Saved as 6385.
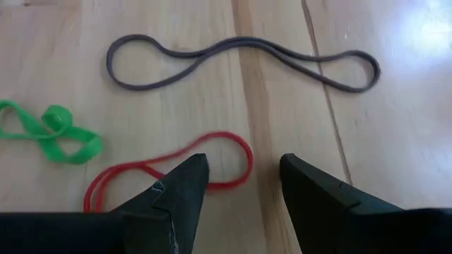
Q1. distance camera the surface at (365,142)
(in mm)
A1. 115mm

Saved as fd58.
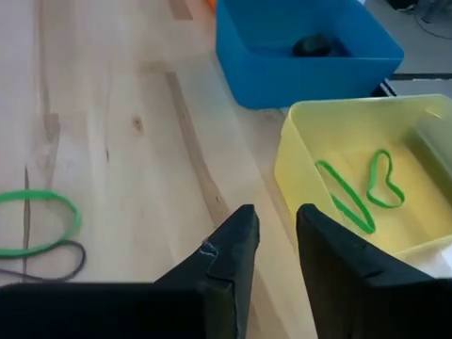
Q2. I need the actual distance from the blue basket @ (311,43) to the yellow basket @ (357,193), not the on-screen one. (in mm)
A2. 204mm

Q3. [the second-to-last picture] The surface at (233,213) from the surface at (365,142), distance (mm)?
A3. 75mm

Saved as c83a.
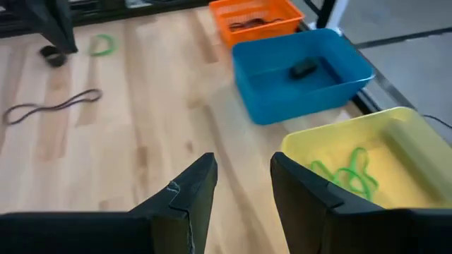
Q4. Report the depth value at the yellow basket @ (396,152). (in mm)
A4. 315mm

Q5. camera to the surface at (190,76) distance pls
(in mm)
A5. 410mm

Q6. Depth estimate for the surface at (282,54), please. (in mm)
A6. 399mm

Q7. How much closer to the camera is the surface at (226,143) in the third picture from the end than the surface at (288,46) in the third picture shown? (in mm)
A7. 277mm

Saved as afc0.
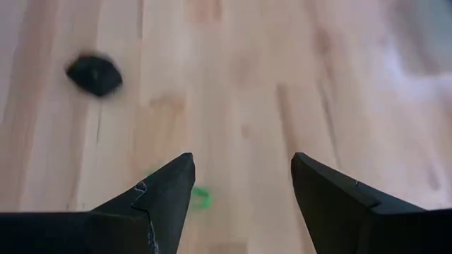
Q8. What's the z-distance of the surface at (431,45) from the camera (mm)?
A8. 252mm

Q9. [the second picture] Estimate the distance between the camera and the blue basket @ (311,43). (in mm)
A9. 368mm

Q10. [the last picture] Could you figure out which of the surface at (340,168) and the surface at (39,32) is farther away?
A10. the surface at (39,32)

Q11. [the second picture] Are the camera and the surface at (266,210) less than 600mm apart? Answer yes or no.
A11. yes

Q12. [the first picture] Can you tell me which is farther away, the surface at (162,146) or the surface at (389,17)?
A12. the surface at (389,17)

